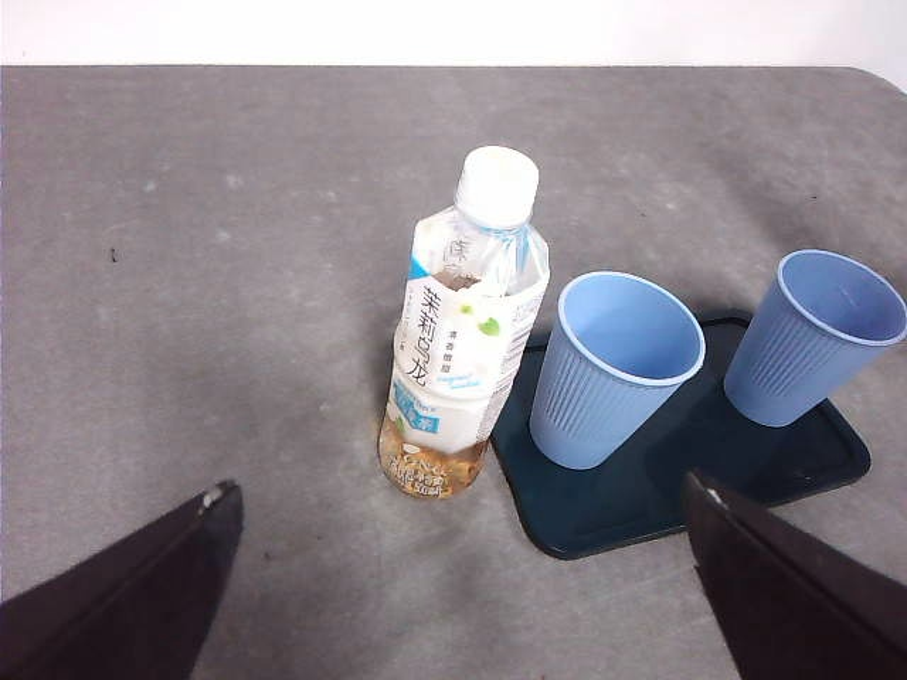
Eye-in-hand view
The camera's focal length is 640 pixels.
Input: Sliding the tray at (638, 512) straight sideways out of the frame, which way is the longer trip, left or right?
Output: left
Input: Turn this picture through a half turn: is the tray at (638, 512) then on the right or left of it?
Output: left
